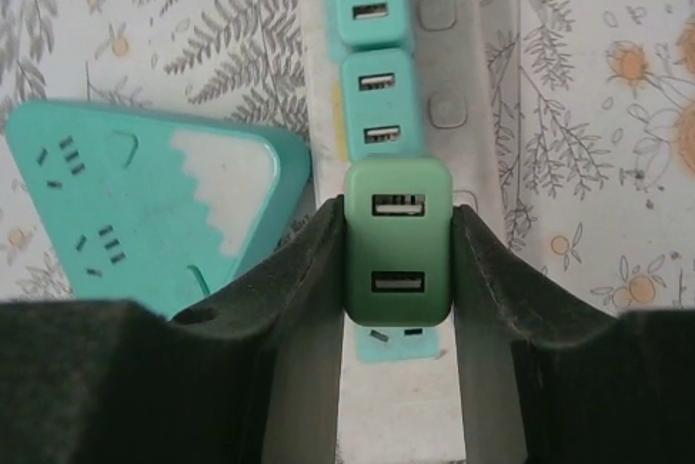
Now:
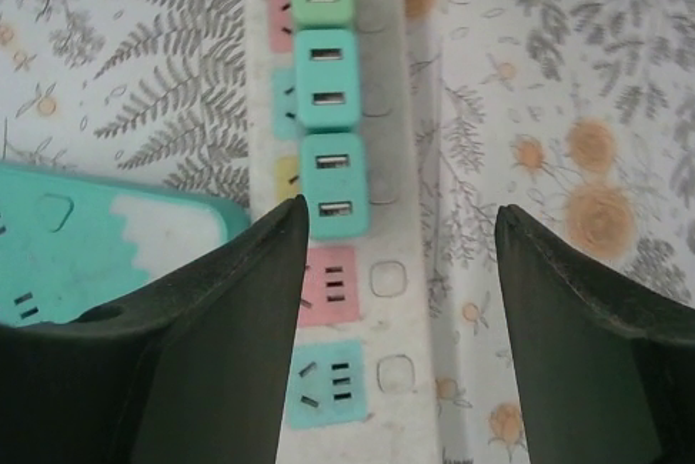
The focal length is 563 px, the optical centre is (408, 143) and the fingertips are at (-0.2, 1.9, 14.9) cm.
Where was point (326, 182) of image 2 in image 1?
[371, 105]
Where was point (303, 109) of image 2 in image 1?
[342, 24]
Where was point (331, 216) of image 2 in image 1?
[381, 142]
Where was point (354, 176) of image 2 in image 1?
[402, 97]
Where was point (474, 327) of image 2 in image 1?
[564, 261]
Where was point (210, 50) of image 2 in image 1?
out of view
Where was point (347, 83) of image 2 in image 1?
out of view
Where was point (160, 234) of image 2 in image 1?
[216, 168]
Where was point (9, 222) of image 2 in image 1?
[86, 159]
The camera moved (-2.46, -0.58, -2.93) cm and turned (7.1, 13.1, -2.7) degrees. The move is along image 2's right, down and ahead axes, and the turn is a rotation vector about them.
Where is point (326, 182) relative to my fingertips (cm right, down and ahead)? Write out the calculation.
Match in image 1: (371, 105)
Lens distortion: small
Without the rotation = (371, 105) rotated by (-7.1, -13.1, 2.7) degrees = (238, 170)
Parallax in x = 238 − 326 = -88 px
Pixels from centre = 238 − 408 = -170 px
Depth = (focal length × move right − pixels from centre × move ahead) / parallax = (563 × (-2.46) − (-170) × (-2.93)) / (-88) = (-1384.98 − 498.1) / (-88) = -1883.08 / (-88) = 21.4 cm
Right of the camera = (x − centre x) × depth / focal length = (326 − 408) × 21.4 / 563 = -3.1 cm
Down from the camera = (y − centre y) × depth / focal length = (182 − 143) × 21.4 / 563 = 1.5 cm
From the fingertips = (right, down, depth) − fingertips = (-3.1, 1.5, 21.4) − (-0.2, 1.9, 14.9) = (-2.9, -0.4, 6.5) cm
Would the fingertips close on that exact spot? no
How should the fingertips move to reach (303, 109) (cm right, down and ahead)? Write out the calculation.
Match in image 1: (342, 24)
Lens distortion: small
Without the rotation = (342, 24) rotated by (-7.1, -13.1, 2.7) degrees = (212, 85)
Parallax in x = 212 − 303 = -91 px
Pixels from centre = 212 − 408 = -196 px
Depth = (focal length × move right − pixels from centre × move ahead) / parallax = (563 × (-2.46) − (-196) × (-2.93)) / (-91) = (-1384.98 − 574.28) / (-91) = -1959.26 / (-91) = 21.5 cm
Right of the camera = (x − centre x) × depth / focal length = (303 − 408) × 21.5 / 563 = -4.0 cm
Down from the camera = (y − centre y) × depth / focal length = (109 − 143) × 21.5 / 563 = -1.3 cm
From the fingertips = (right, down, depth) − fingertips = (-4.0, -1.3, 21.5) − (-0.2, 1.9, 14.9) = (-3.8, -3.2, 6.6) cm
Would the fingertips close on that exact spot? no
